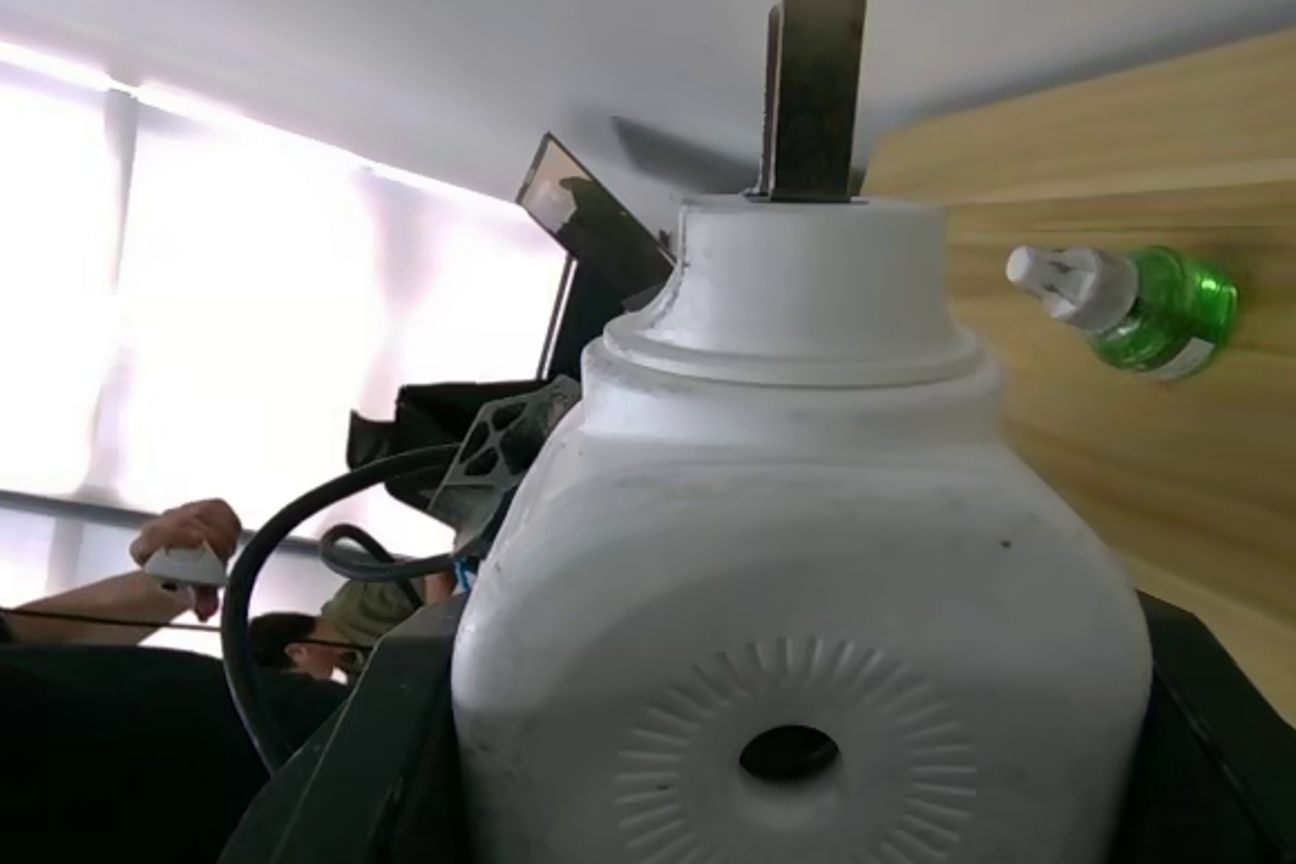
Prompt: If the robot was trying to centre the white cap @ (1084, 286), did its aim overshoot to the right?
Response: No.

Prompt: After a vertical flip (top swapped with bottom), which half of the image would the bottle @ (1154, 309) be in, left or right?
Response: Right.

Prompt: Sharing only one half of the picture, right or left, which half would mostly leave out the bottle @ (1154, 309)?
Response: Left.

